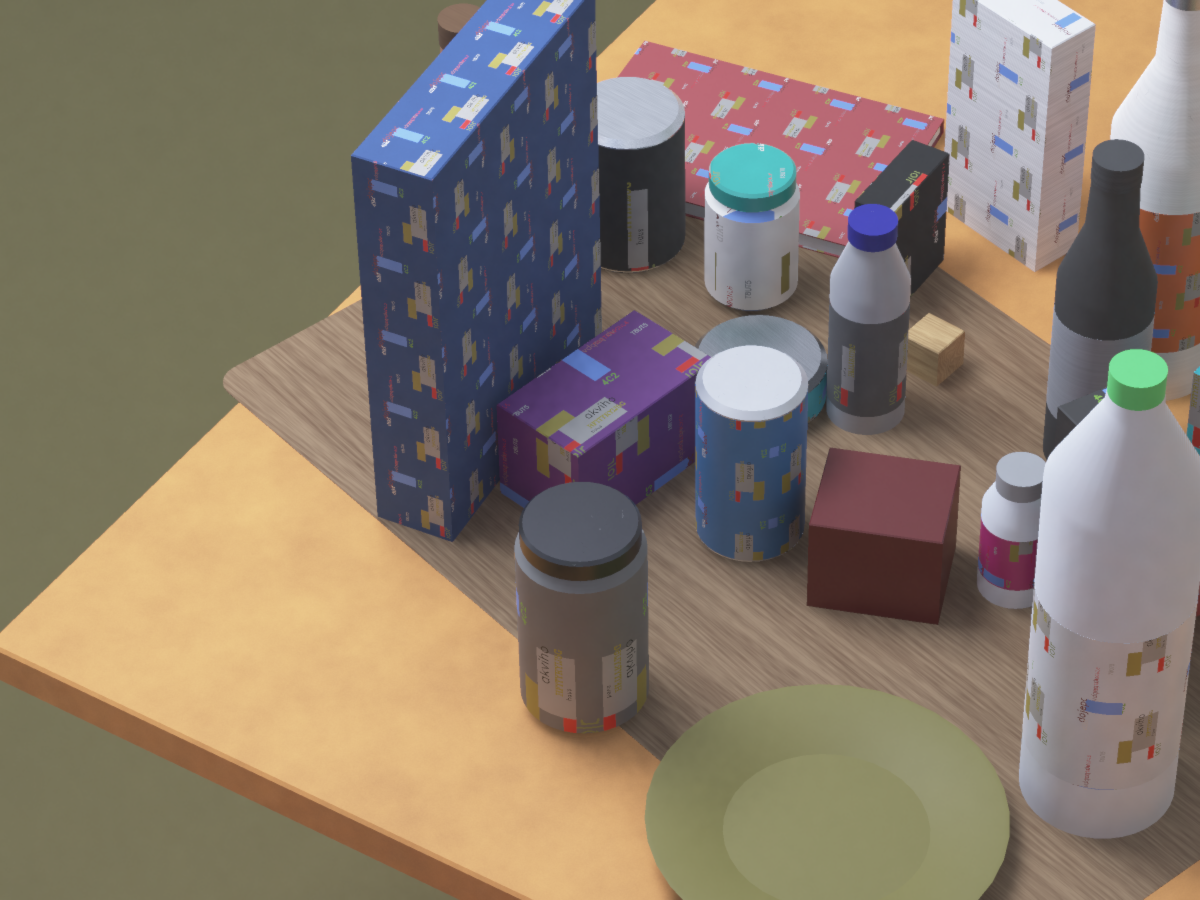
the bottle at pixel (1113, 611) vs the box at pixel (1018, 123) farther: The box.
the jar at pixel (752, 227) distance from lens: 2.49 meters.
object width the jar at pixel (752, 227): 0.06 meters.
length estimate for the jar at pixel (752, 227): 0.11 meters.
